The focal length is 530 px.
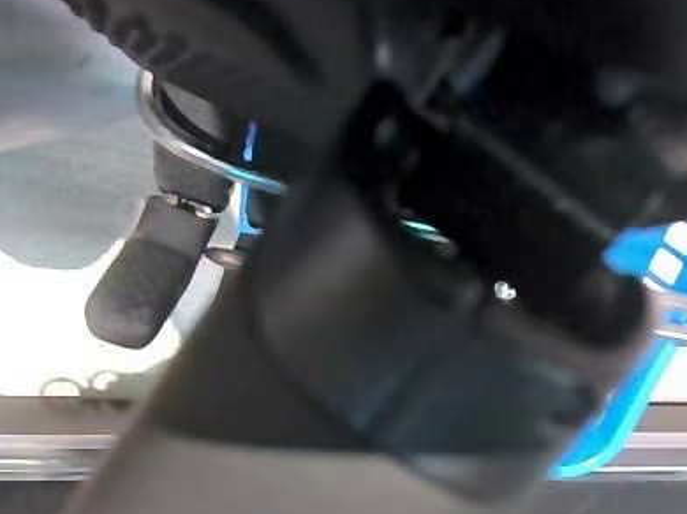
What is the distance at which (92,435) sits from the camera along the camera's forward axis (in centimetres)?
47.6

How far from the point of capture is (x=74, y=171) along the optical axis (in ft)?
1.407

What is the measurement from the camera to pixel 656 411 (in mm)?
510

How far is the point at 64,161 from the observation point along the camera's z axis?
0.427m

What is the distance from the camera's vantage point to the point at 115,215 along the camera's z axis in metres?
0.437

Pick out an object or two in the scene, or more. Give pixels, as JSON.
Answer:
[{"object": "wire handle", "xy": [203, 159]}]
